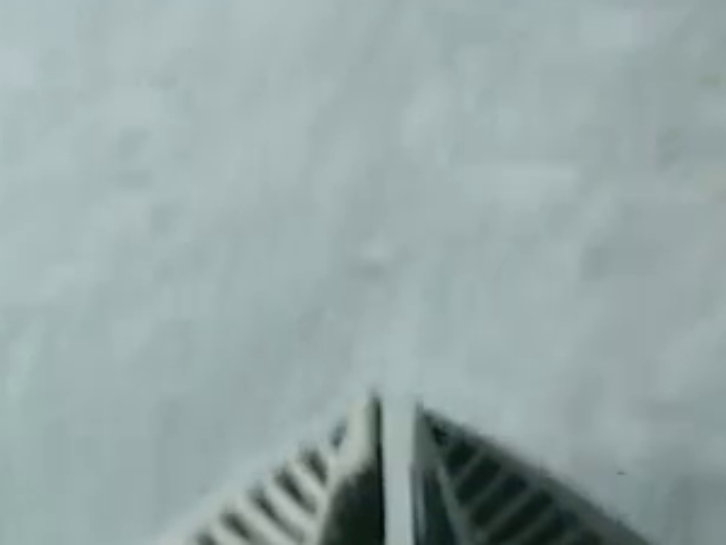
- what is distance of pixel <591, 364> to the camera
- Estimated at 20.8 cm.
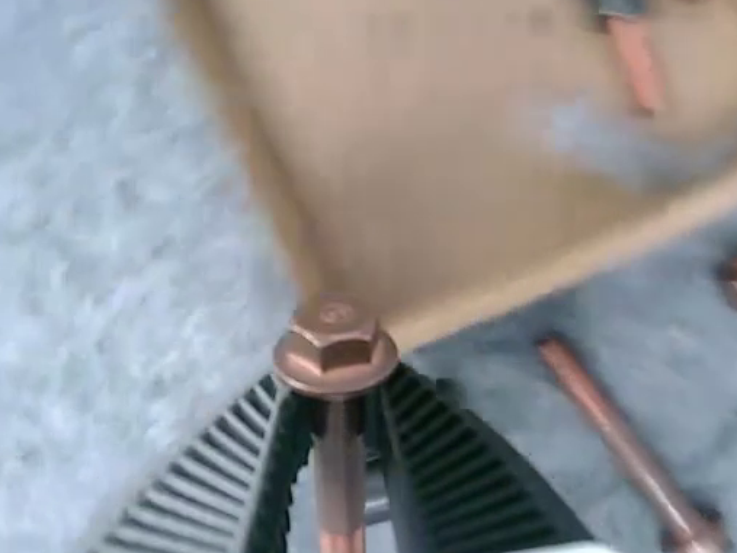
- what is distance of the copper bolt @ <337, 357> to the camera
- Estimated at 10.8 cm.
